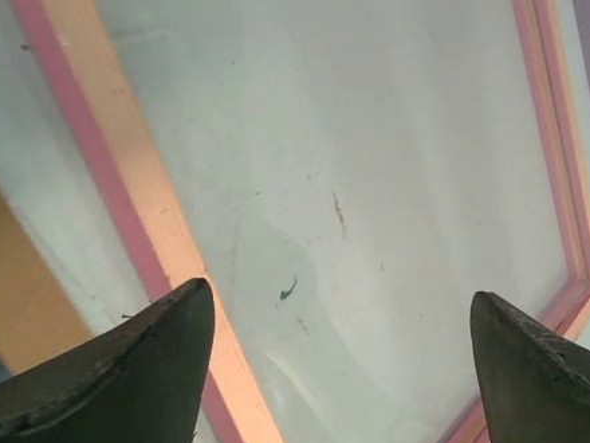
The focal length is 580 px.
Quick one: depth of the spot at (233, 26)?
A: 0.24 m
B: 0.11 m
A
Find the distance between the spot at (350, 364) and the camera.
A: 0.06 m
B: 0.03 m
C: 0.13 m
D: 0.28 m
D
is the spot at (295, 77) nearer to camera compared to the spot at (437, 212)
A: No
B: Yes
B
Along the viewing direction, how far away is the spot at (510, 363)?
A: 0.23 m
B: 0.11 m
B
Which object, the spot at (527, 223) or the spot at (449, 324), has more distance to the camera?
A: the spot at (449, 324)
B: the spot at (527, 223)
B
